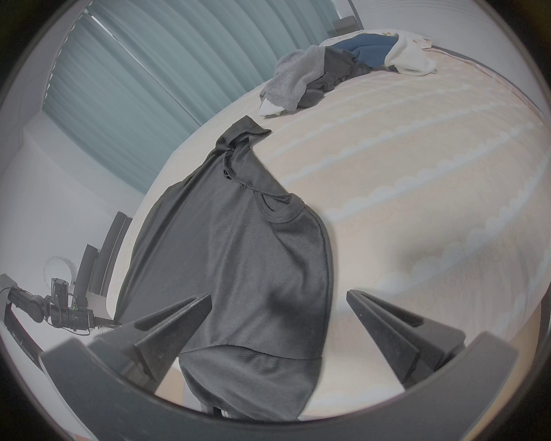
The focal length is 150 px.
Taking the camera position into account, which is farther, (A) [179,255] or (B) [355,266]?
(A) [179,255]

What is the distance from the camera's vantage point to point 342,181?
14.6 cm

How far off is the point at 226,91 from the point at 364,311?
1.692 meters

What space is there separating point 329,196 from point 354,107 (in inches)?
7.86

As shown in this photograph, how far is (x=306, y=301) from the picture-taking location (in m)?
0.107

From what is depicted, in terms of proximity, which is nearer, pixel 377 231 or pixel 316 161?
pixel 377 231

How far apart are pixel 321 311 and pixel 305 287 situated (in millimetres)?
23

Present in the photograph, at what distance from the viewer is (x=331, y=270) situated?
0.361 feet

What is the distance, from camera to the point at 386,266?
0.092m

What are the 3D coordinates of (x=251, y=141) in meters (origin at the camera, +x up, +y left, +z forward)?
(0.163, 0.050, 0.284)

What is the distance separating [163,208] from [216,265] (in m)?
0.366

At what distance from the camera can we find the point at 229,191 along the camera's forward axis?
0.779ft

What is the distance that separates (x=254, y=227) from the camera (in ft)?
0.570

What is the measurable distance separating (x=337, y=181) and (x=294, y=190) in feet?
0.161

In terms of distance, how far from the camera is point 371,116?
0.171m

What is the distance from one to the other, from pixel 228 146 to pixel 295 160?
16.7 cm

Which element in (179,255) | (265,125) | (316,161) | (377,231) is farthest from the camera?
(265,125)

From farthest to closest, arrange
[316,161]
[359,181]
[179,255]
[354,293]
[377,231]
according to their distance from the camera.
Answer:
[179,255]
[316,161]
[359,181]
[377,231]
[354,293]

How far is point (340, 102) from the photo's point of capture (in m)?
0.230

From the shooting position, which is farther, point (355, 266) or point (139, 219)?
point (139, 219)

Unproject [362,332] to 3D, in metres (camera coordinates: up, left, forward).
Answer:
(-0.077, -0.060, 0.079)

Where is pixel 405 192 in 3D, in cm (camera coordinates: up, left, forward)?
(2.5, -11.8, 10.6)

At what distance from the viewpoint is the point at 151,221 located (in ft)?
1.344
